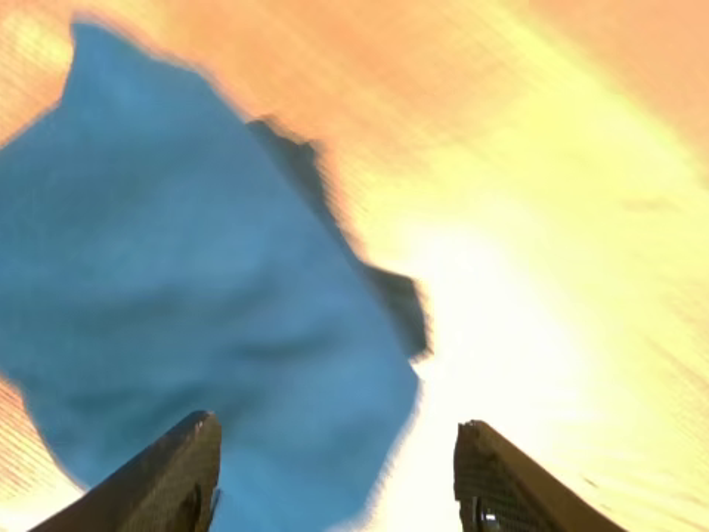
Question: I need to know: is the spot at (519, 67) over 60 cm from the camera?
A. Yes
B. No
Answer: B

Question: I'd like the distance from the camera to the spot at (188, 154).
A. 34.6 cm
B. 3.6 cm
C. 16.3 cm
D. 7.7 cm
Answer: A

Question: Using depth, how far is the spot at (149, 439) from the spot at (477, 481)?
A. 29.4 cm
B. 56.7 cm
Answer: A

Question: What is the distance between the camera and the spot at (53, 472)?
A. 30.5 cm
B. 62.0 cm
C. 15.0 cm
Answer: A

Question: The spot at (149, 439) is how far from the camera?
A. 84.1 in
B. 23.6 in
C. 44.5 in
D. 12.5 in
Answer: D

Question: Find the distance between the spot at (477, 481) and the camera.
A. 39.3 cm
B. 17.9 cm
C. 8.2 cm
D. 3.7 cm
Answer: C

